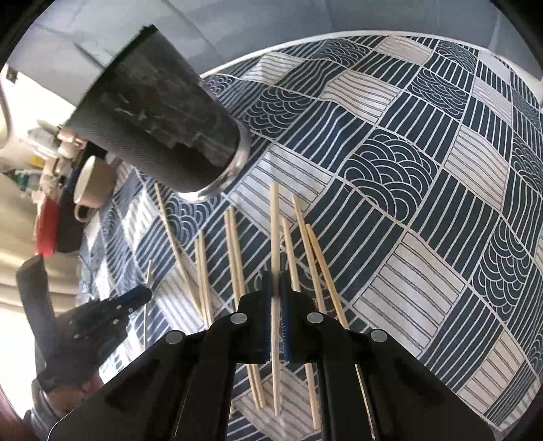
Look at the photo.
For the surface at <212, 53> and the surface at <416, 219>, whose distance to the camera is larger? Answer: The surface at <212, 53>.
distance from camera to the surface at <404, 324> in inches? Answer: Around 4.7 inches.
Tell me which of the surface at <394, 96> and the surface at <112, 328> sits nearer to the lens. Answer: The surface at <112, 328>.
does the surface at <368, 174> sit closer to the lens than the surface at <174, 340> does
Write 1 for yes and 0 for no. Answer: 0
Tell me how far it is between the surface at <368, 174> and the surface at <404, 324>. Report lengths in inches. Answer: Around 4.9 inches.
